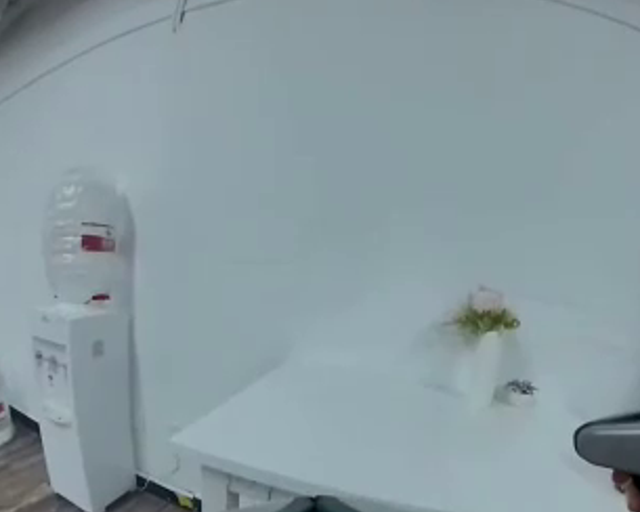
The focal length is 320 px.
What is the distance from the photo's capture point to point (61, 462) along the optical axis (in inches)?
34.09

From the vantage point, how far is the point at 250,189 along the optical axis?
42.47 inches

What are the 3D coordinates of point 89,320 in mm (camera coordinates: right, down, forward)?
(-823, 186, 964)

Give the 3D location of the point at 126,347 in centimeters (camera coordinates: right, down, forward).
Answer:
(-78.7, 33.4, 112.2)

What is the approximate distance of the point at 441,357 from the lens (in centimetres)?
87.2

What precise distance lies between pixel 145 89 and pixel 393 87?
1.016m

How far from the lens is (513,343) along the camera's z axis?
0.831 meters

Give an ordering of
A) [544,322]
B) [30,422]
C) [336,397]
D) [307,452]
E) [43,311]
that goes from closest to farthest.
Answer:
[307,452], [336,397], [544,322], [43,311], [30,422]

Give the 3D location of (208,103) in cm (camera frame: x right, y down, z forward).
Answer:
(-40.9, -58.9, 116.8)

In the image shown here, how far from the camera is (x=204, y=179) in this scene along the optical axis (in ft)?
3.711

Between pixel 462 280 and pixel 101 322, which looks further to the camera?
pixel 101 322

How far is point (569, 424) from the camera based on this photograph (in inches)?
24.18

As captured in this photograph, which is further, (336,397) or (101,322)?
(101,322)

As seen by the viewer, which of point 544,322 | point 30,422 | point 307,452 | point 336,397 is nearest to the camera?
point 307,452

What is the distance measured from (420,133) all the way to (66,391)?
4.855 ft

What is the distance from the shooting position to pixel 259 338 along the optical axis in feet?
3.325

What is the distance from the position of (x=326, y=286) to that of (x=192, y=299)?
0.499 m

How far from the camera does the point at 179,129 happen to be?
1188 millimetres

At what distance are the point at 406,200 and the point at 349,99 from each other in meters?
0.387

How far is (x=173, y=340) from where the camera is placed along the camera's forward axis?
3.598 feet

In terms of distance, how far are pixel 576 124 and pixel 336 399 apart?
1.112 metres

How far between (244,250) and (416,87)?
76.8 cm

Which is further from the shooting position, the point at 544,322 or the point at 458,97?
the point at 458,97
